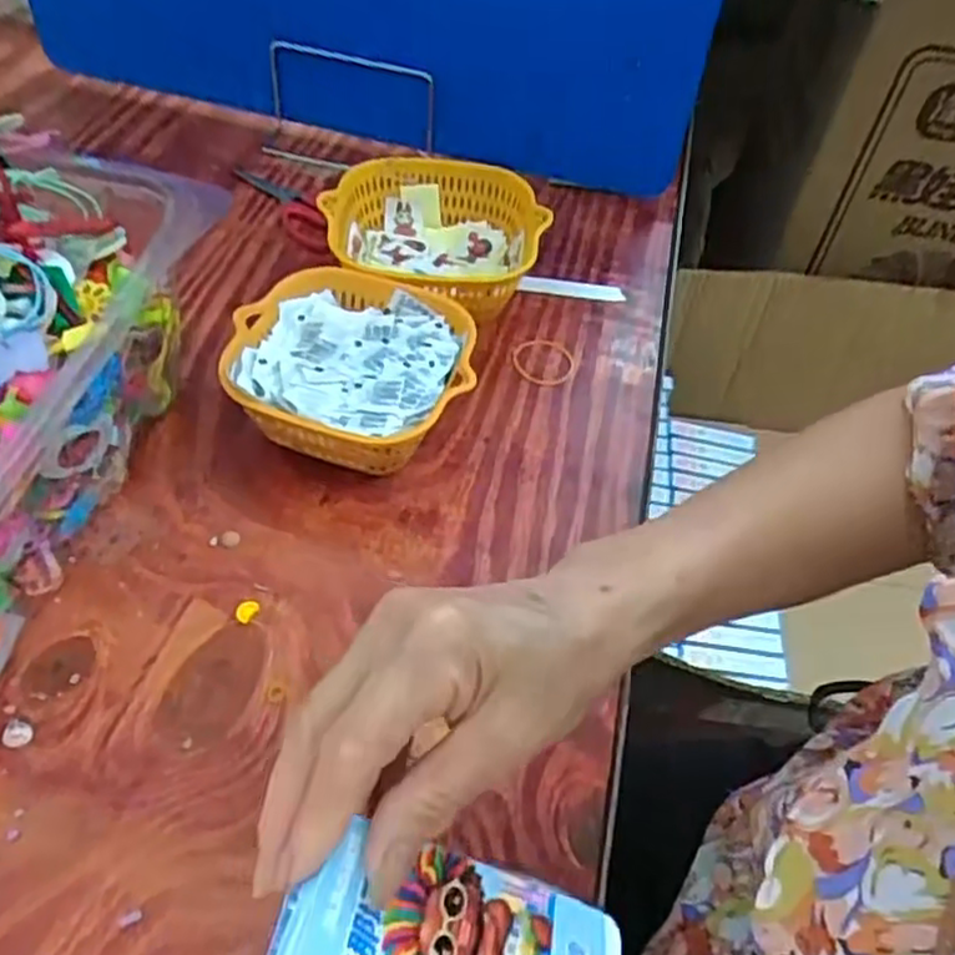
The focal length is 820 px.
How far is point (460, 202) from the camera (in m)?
0.58
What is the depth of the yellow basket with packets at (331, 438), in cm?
52.4
